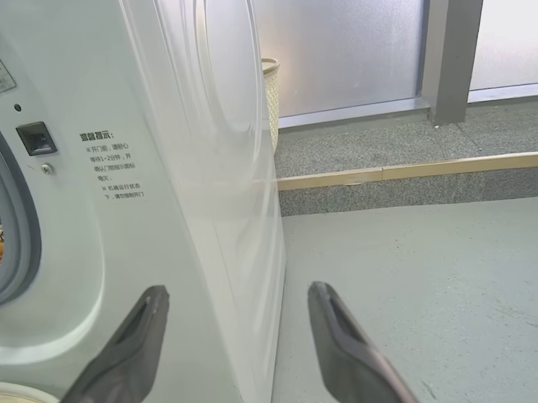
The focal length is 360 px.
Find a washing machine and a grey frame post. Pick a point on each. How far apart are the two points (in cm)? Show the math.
Washing machine: pixel (68, 95), depth ≈ 20.5 cm
Grey frame post: pixel (450, 95), depth ≈ 93.1 cm
Gap across the image ≈ 73.3 cm
Depth gap = 93.1 - 20.5 = 72.6 cm
Distance = √(gap across the image² + depth gap²) = √(73.3² + 72.6²) = 103.2 cm
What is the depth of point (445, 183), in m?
0.856
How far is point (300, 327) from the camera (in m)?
0.660
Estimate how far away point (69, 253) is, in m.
0.310
